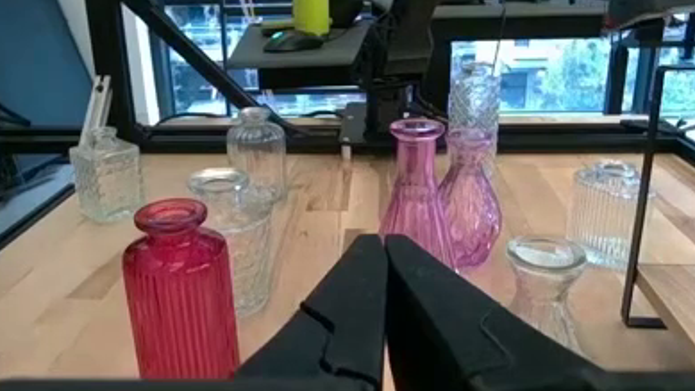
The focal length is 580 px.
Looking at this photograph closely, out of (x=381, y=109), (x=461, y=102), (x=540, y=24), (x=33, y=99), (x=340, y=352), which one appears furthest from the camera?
(x=33, y=99)

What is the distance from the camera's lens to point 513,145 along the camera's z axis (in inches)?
30.62

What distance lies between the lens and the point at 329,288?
0.081m

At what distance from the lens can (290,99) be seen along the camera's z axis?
3.475ft

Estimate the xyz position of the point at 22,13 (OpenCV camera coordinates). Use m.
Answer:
(-1.738, -0.973, 2.986)

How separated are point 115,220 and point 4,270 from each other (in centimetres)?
11.7

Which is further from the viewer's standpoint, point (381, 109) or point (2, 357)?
point (381, 109)

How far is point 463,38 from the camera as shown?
3.598ft

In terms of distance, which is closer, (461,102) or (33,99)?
(461,102)

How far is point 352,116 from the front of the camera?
83.5 cm

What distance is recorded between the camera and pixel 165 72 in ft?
10.257

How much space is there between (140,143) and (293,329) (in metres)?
0.778

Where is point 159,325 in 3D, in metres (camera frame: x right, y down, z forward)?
(-0.090, 0.062, 0.280)

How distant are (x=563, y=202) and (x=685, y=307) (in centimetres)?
26.5

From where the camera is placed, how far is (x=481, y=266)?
19.23 inches

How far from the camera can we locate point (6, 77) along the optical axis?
2.818 m

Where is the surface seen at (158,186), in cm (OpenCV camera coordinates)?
(-22.4, -1.1, 68.2)

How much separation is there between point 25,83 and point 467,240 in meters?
3.140

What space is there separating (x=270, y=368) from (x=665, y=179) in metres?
0.710

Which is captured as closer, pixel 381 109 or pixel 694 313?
pixel 694 313

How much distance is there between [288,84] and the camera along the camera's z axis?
1049mm

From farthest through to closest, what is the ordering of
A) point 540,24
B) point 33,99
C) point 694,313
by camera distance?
point 33,99 → point 540,24 → point 694,313

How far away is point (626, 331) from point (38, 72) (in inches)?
132.72
